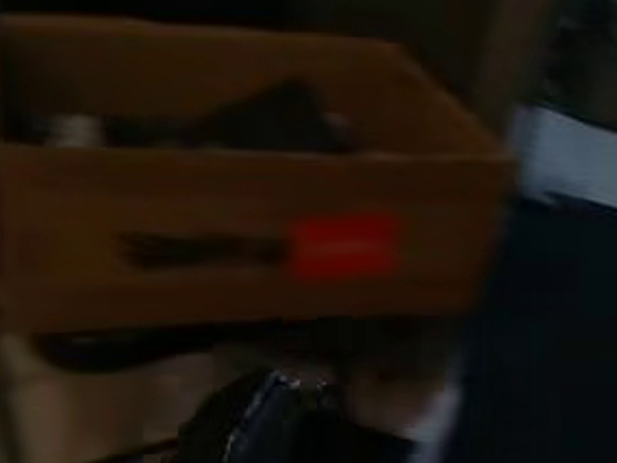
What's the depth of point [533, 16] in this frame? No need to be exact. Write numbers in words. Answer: One hundred six centimetres
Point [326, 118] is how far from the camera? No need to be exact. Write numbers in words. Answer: Eighty-five centimetres
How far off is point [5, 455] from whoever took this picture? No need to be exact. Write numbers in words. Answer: Ninety-four centimetres
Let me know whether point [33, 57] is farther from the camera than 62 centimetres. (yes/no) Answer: Yes
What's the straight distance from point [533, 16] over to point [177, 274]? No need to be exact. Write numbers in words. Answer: Fifty-six centimetres
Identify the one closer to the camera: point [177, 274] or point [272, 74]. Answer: Point [177, 274]
